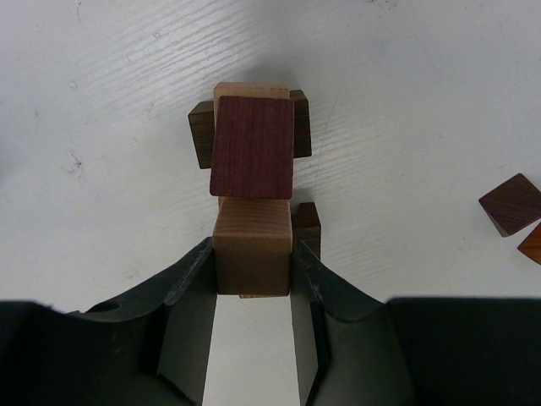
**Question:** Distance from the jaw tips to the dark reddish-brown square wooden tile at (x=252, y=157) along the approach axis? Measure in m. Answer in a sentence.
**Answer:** The fingertips would come level with the dark reddish-brown square wooden tile at (x=252, y=157) after a forward move of 0.010 m.

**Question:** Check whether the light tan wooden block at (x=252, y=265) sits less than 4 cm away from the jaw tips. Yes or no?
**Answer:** yes

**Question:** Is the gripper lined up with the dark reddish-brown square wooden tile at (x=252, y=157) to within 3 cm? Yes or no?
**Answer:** no

